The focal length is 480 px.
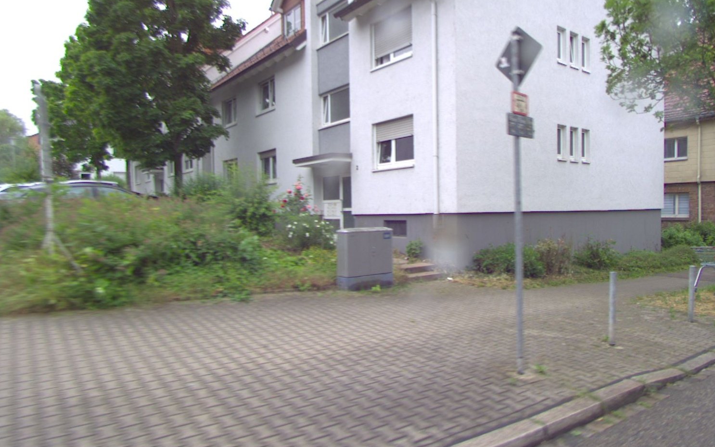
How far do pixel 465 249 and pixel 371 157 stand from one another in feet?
12.9

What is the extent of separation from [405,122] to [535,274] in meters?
4.92

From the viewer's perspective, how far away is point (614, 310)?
7.82 meters

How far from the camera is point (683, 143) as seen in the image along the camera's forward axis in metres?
22.6

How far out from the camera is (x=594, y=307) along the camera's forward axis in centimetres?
795

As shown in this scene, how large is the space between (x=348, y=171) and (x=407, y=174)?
3132mm

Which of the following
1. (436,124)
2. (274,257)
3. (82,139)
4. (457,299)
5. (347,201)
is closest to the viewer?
(457,299)

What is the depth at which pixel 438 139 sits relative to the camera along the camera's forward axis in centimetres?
1131

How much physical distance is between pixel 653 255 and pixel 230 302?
1389 centimetres

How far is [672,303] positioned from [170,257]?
920cm

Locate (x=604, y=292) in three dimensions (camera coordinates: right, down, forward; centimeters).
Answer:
(503, 134, 949)

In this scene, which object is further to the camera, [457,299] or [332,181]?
[332,181]

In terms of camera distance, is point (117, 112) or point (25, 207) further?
point (117, 112)

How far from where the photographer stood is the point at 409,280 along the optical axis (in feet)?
32.7

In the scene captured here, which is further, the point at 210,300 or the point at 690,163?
the point at 690,163

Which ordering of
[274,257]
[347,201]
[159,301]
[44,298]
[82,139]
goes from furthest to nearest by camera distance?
[82,139] → [347,201] → [274,257] → [159,301] → [44,298]

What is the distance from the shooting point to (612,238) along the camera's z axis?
13.4 meters

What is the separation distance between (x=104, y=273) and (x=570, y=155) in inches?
481

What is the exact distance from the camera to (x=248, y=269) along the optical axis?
27.8 feet

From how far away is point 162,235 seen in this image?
786cm

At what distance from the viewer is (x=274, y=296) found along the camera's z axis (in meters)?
7.73

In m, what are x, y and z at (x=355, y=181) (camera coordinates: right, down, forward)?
(-0.04, -1.21, 14.12)

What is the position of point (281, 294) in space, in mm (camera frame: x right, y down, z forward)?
(-1254, 1143, 8040)
